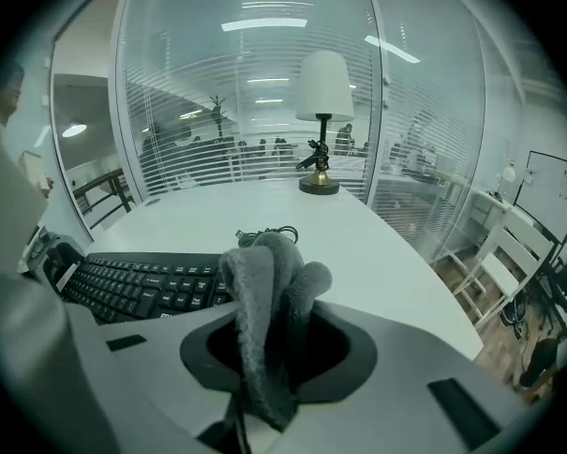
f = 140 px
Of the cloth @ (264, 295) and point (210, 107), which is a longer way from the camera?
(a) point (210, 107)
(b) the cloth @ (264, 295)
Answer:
(a)
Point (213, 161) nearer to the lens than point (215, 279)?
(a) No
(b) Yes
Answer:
(a)
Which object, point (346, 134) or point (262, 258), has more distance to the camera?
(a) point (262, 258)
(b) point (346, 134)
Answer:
(b)
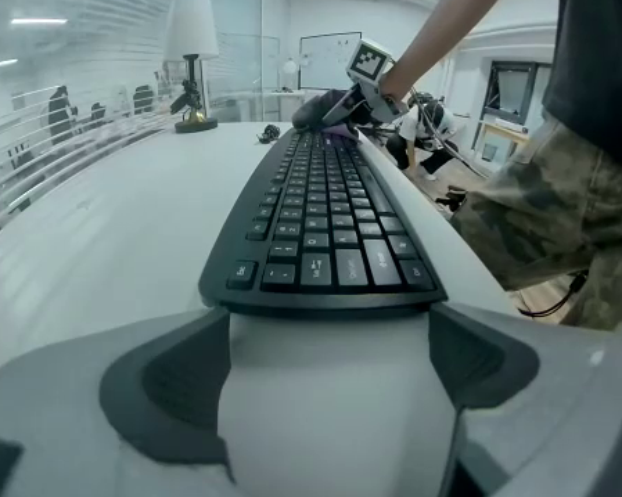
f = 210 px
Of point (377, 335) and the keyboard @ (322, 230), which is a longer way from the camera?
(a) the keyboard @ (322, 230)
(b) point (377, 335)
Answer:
(a)
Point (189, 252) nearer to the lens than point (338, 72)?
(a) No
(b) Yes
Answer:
(b)
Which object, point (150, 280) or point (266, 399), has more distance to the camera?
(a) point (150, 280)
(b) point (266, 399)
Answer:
(a)
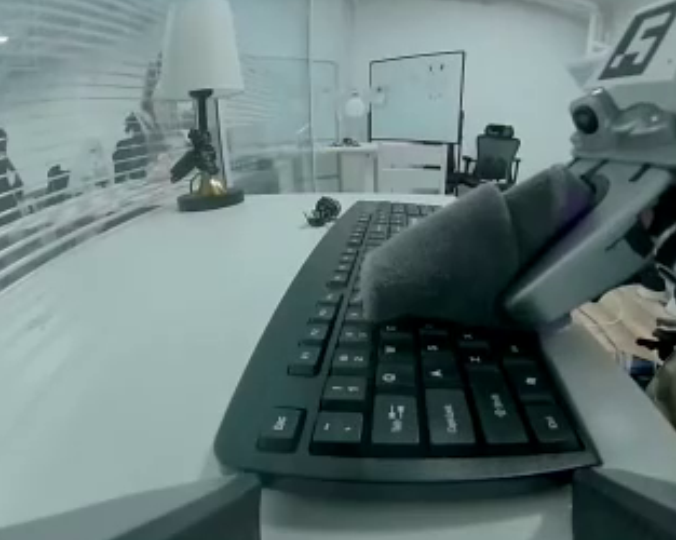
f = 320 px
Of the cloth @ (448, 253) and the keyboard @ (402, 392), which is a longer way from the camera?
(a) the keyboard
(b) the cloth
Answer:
(b)
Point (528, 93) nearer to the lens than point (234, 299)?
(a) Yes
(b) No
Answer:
(b)
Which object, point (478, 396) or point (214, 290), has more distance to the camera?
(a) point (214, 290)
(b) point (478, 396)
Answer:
(a)
